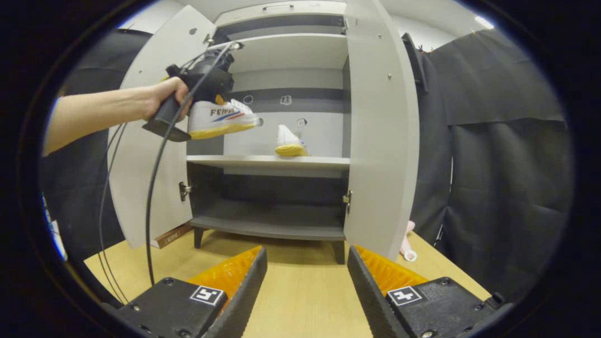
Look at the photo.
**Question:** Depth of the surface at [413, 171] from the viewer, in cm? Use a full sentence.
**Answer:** In this image, the depth of the surface at [413, 171] is roughly 16.2 centimetres.

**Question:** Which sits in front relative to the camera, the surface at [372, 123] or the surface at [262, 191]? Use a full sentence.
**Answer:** Comparing the surface at [372, 123] and the surface at [262, 191], the smaller distance from the camera belongs to the surface at [372, 123].

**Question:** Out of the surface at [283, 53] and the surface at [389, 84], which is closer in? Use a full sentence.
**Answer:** Between the surface at [389, 84] and the surface at [283, 53], the nearer to the camera turns out to be the surface at [389, 84].

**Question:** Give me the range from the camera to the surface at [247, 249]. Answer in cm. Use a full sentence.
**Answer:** The surface at [247, 249] lies at roughly 50.6 centimetres from the camera.

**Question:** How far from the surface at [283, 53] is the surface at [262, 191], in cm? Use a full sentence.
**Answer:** The surface at [262, 191] and the surface at [283, 53] are 62.7 centimetres apart.

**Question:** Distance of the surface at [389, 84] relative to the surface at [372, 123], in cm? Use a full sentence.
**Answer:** A string stretched from the surface at [372, 123] to the surface at [389, 84] would measure 8.8 centimetres.

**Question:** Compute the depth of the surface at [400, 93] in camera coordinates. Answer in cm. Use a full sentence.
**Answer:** From where the picture was taken, the surface at [400, 93] is about 16.8 centimetres away.

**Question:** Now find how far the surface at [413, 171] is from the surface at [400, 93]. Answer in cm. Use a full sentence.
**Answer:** Taking depth into account, the surface at [400, 93] and the surface at [413, 171] are 10.3 centimetres apart.

